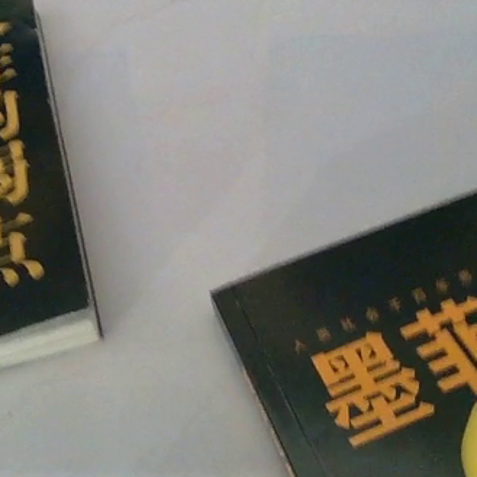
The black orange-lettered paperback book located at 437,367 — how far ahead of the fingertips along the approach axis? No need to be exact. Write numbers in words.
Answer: fifty-seven millimetres
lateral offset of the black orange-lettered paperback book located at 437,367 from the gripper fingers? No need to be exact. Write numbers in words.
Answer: right seventy-three millimetres
